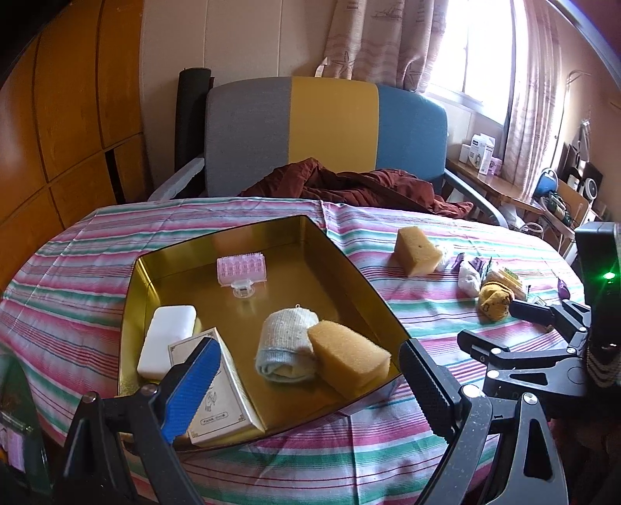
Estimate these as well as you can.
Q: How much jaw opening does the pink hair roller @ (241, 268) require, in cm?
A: about 6.4 centimetres
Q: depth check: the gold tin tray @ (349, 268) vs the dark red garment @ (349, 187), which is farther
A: the dark red garment
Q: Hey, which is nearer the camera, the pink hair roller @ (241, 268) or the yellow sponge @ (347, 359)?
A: the yellow sponge
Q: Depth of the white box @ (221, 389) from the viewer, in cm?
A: about 15.7 centimetres
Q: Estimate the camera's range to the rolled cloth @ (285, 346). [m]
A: about 0.199 metres
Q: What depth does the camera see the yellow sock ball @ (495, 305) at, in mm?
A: about 272 millimetres
